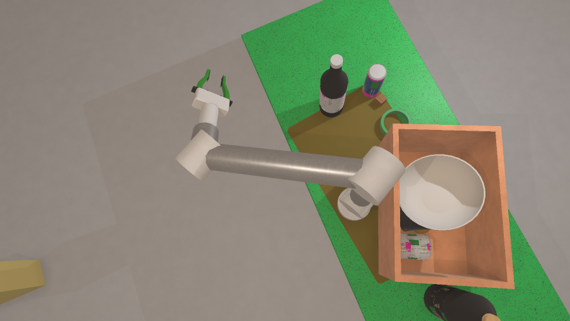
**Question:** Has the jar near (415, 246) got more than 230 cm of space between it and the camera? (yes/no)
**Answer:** no

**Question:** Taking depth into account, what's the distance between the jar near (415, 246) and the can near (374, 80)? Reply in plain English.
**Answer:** Around 47.8 cm, point to point.

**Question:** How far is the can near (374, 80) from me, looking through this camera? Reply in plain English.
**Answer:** The can near (374, 80) sits about 103.8 cm away.

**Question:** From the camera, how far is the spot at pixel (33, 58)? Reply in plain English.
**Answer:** The spot at pixel (33, 58) sits about 209.6 cm away.

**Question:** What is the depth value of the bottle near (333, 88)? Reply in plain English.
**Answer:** Estimated at 96.0 cm.

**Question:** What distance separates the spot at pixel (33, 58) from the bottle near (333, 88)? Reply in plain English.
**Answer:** Approximately 199.9 cm.

